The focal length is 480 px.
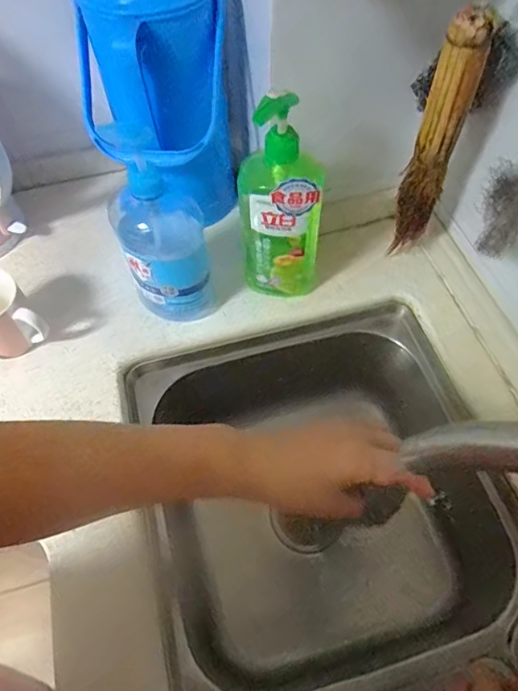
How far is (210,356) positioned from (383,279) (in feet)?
0.862

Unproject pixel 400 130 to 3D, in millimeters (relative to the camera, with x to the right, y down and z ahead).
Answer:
(195, -294, 660)

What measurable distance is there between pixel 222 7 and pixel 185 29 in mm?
52

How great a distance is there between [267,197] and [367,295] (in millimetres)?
225

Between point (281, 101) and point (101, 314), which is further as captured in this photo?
point (101, 314)

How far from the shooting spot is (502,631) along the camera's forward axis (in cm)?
47.5

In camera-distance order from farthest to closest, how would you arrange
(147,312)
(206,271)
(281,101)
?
1. (147,312)
2. (206,271)
3. (281,101)

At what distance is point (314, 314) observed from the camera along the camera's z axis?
2.160ft

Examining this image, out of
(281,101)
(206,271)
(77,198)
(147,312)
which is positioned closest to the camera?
(281,101)

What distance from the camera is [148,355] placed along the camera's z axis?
622 millimetres

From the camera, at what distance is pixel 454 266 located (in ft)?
2.114

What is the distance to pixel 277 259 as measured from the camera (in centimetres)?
58.9

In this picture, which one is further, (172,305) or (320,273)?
(320,273)

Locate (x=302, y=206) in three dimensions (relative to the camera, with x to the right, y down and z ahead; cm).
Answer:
(4.7, -15.0, 52.0)

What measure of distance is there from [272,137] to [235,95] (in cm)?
18.5

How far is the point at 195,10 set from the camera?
52.8cm

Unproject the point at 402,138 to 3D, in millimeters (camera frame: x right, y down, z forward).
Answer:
(199, -287, 666)

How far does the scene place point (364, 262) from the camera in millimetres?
685

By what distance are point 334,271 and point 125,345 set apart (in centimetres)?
30.6

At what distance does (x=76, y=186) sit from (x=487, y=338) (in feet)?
2.200

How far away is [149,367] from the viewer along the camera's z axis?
625 millimetres

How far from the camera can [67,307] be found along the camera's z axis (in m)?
0.658
